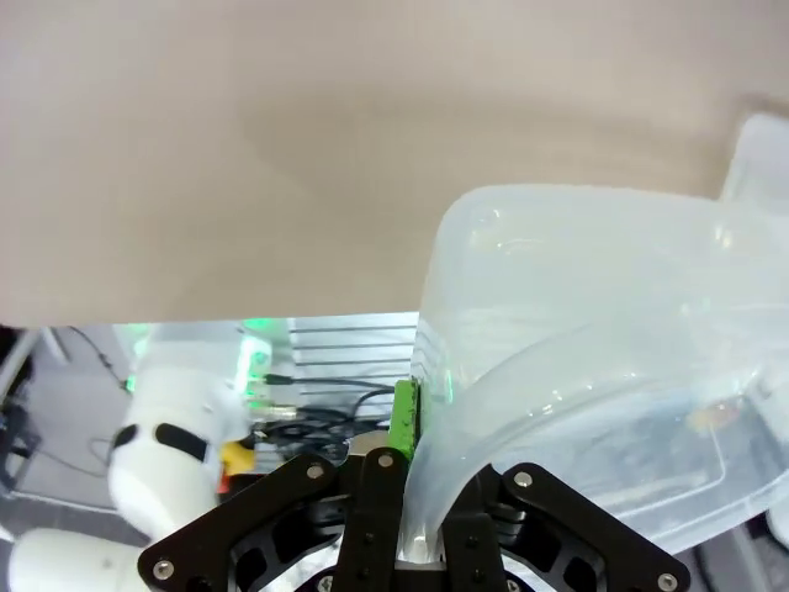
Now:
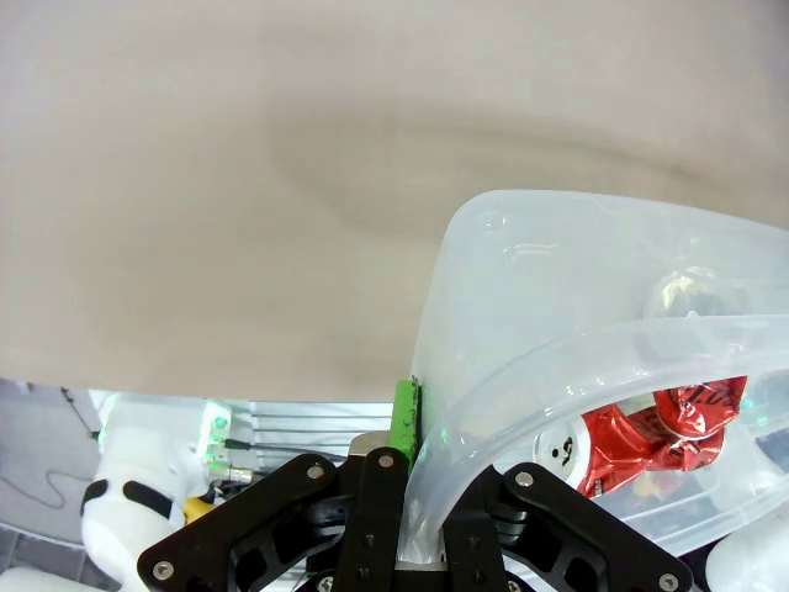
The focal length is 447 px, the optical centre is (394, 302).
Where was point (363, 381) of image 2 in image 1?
[415, 286]
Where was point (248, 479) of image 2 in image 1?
[292, 417]
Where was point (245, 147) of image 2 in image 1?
[271, 20]
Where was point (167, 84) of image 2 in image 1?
out of view
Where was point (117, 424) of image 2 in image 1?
[148, 366]
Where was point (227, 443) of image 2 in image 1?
[268, 379]
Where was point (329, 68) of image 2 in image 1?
out of view
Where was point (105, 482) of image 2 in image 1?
[135, 428]
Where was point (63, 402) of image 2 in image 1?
[102, 369]
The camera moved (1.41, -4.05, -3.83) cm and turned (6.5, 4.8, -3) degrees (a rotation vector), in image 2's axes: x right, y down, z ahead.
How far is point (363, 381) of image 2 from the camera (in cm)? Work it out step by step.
Same point in image 1: (415, 286)
Lens distortion: small
Without the rotation = (415, 286) rotated by (-6.5, -4.8, 3) degrees = (377, 337)
Parallax in y = 337 − 381 = -44 px
Pixels from centre = 337 − 302 = 35 px
Depth = (focal length × move down − pixels from centre × move ahead) / parallax = (447 × (-4.05) − 35 × (-3.83)) / (-44) = (-1810.35 − (-134.05)) / (-44) = -1676.3 / (-44) = 38.1 cm
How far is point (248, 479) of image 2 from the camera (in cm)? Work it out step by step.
Same point in image 1: (292, 417)
Lens distortion: too large to triangulate
Estimated depth ≈ 55.2 cm
